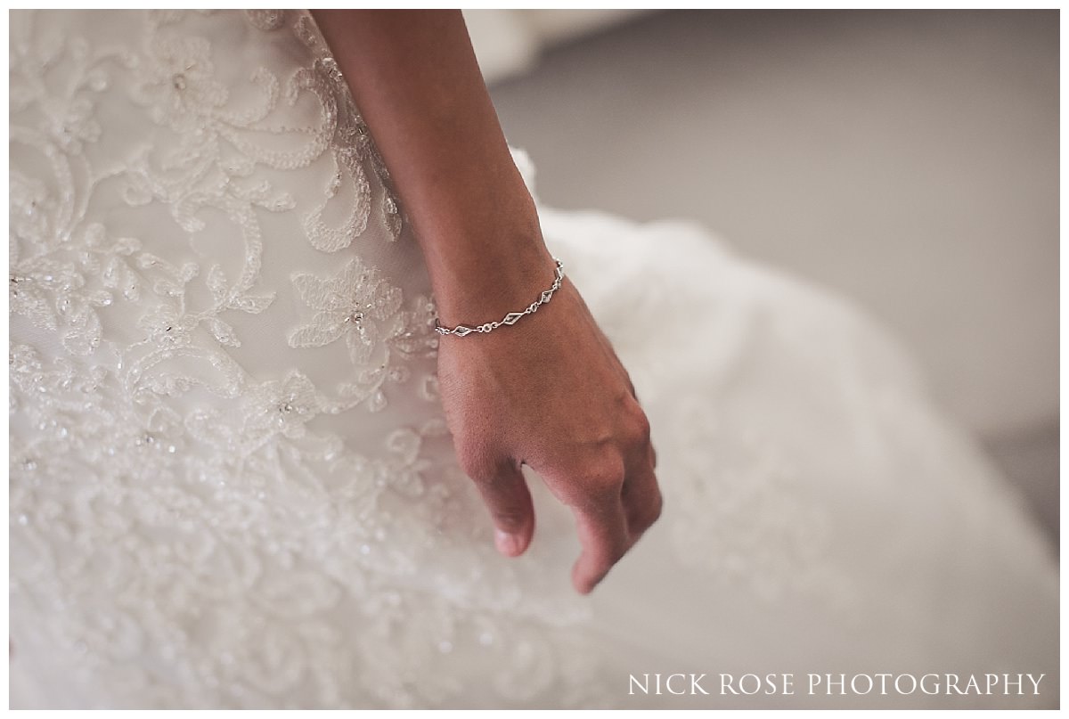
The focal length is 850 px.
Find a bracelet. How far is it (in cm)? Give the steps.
Position in the image: (510, 314)
Opposite edges: (439, 334), (563, 278)
Size in the image = √((563 − 439)² + (334 − 278)²) = 136 px
Real size ≈ 5.8 cm
Depth = focal length × real size / size in the image = 850 × 5.8 / 136 = 36.2 cm
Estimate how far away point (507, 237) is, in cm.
35.5
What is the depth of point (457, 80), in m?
0.33
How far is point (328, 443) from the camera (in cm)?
39.5
